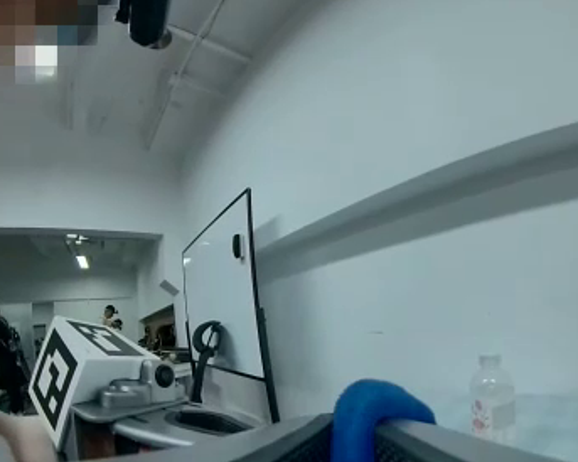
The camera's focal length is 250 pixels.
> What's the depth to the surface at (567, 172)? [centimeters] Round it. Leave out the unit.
47
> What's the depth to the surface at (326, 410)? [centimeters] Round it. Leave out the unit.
108
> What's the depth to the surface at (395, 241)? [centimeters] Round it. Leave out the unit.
92
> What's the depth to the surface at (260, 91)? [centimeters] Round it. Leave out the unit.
171
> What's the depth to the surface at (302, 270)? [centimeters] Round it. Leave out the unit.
134
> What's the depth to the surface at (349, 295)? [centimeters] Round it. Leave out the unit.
107
